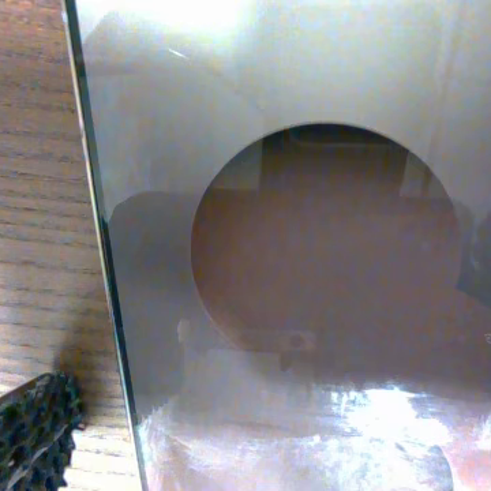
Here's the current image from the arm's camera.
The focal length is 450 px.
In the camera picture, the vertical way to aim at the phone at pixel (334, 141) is up.
